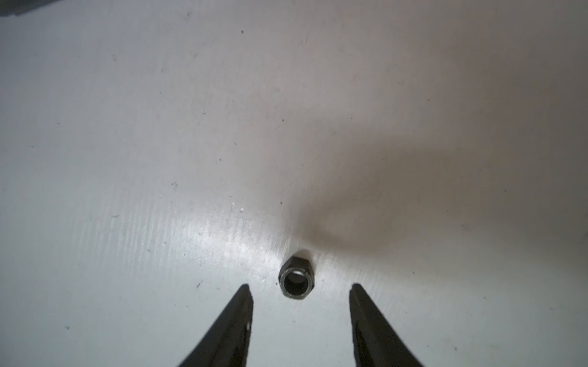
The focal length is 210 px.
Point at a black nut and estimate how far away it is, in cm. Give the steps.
Pixel: (297, 274)
Edges: (279, 273), (314, 283)
Size in the image = sqrt((314 - 279)^2 + (283 - 273)^2) = 36 px
Real size ≈ 2.2 cm
Distance from the camera = focal length * real size / size in the image = 210 * 2.2 / 36 = 12.8 cm
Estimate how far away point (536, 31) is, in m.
0.122
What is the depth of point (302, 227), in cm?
13.6
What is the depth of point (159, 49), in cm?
12.8
